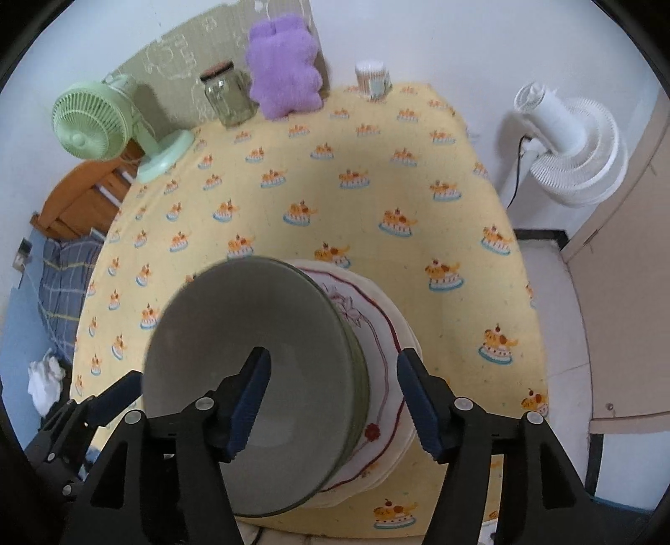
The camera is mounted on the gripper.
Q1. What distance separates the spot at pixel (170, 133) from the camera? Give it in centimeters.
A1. Close to 46.8 centimeters.

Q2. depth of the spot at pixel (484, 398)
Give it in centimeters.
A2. The camera is 18.5 centimeters from the spot at pixel (484, 398).

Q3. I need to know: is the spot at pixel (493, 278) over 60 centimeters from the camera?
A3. no

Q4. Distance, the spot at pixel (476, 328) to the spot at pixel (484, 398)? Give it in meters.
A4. It's about 0.067 meters.

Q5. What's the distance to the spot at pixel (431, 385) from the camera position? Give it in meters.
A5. The spot at pixel (431, 385) sits about 0.085 meters away.

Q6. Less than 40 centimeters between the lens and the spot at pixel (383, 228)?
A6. yes

